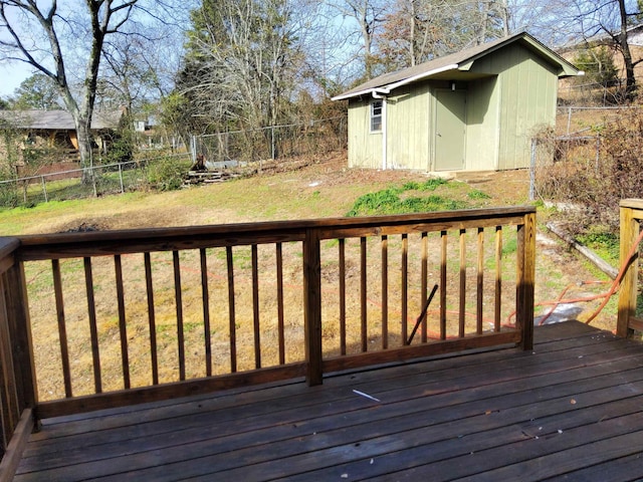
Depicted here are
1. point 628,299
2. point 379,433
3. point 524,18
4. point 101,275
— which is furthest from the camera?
point 524,18

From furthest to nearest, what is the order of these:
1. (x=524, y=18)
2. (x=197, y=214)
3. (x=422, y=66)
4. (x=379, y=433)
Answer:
(x=524, y=18) → (x=422, y=66) → (x=197, y=214) → (x=379, y=433)

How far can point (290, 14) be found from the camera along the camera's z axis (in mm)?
19219

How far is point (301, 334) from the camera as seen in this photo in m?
4.82

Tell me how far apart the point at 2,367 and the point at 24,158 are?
1679 centimetres

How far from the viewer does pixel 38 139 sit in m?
17.8

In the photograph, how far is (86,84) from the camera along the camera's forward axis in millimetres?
19078

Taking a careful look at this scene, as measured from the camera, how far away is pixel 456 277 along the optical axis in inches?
243

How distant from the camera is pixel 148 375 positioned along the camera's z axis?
4.07m

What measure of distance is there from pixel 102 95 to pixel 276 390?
79.2 feet

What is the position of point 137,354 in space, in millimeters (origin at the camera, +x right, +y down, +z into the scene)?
(-1632, 1010, 4465)

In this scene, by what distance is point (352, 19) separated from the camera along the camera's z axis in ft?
74.1

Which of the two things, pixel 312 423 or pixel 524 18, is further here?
pixel 524 18

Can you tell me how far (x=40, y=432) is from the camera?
7.32 feet

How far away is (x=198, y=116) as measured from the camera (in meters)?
20.3

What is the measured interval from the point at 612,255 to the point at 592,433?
450cm

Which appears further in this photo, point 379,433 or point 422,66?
point 422,66

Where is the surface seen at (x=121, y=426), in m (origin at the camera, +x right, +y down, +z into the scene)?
(-0.91, 0.84, 2.29)

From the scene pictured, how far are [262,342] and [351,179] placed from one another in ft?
28.8

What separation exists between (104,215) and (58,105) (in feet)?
107

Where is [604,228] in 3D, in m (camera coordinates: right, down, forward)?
(3.58, -0.16, 6.38)

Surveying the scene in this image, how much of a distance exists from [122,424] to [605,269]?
5.31 meters

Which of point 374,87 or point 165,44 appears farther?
point 165,44
